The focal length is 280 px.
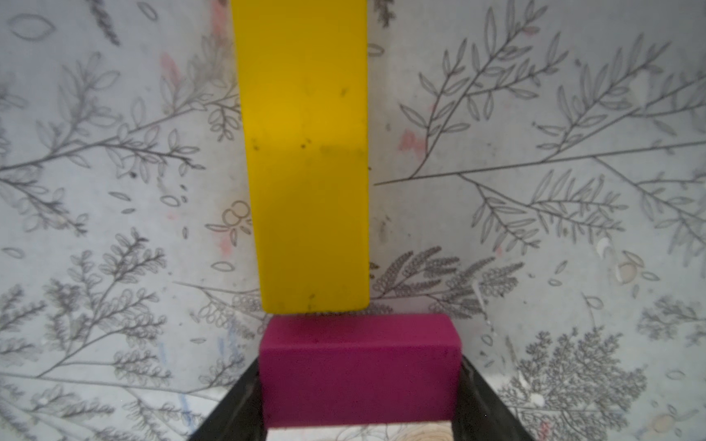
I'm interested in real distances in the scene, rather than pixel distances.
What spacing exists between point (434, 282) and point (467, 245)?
16mm

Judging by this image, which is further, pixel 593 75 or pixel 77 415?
pixel 77 415

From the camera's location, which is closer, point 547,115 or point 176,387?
point 547,115

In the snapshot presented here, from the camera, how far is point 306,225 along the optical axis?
0.071 m

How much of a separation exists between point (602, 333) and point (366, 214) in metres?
0.102

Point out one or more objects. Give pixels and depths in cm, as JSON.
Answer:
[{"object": "magenta block", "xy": [358, 350], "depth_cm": 8.2}]

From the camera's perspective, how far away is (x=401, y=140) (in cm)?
8.1

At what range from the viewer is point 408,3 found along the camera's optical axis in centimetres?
7.1

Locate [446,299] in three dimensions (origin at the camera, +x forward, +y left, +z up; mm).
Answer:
(95, -32, -25)

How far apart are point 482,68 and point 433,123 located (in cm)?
1.9

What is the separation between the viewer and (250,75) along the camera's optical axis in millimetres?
62

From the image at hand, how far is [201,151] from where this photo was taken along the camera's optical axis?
0.080 m

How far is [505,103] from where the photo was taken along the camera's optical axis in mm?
79

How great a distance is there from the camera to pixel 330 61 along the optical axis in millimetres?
61

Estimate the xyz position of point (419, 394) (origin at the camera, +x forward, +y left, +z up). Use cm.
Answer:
(8.6, -2.1, -5.0)

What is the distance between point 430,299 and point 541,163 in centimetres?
5.3

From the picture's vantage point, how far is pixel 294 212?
7.0 cm
